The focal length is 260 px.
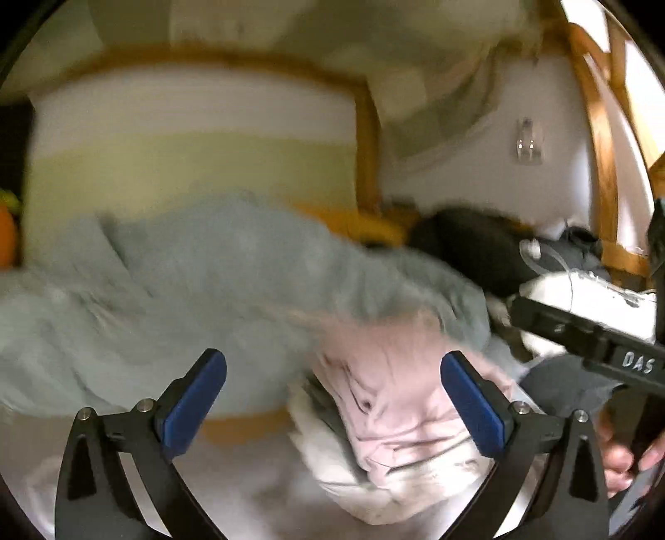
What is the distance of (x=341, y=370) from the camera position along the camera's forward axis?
0.204 meters

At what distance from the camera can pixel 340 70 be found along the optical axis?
0.814 meters

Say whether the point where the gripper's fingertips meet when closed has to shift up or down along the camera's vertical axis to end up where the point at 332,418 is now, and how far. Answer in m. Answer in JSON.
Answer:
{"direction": "down", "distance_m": 0.104}

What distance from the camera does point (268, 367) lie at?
334 mm

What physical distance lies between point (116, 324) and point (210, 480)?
0.925 ft

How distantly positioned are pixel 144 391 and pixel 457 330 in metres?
0.529

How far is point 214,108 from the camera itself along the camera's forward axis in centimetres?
69.8

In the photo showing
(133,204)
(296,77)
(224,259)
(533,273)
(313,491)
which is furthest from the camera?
(296,77)

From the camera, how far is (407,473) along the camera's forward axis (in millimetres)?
174

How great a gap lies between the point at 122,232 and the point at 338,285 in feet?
2.185

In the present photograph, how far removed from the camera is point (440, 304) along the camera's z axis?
468mm

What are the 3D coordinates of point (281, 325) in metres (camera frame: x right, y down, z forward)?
(-0.080, 0.080, 0.406)

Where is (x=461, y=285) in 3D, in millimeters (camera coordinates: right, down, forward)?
(283, 19, 501)

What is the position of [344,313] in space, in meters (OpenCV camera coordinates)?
(0.025, 0.064, 0.442)

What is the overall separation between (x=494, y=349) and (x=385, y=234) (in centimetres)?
55.3

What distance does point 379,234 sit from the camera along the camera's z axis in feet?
2.849

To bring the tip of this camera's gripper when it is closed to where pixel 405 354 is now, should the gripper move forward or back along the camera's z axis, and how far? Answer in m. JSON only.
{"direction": "forward", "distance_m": 0.090}

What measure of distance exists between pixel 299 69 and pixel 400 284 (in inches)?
37.66

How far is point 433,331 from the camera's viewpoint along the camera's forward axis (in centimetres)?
27.2

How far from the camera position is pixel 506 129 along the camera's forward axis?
577mm

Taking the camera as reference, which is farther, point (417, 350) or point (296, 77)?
point (296, 77)

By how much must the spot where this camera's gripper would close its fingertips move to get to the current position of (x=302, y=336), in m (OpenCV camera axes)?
(-0.044, 0.059, 0.266)

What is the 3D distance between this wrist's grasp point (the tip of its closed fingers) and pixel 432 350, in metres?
0.144

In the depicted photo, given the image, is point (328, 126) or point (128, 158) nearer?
point (128, 158)

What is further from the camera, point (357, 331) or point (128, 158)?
point (128, 158)

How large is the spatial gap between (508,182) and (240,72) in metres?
1.034

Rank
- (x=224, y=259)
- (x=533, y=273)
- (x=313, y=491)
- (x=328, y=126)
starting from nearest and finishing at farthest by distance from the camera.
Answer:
(x=313, y=491) → (x=533, y=273) → (x=224, y=259) → (x=328, y=126)
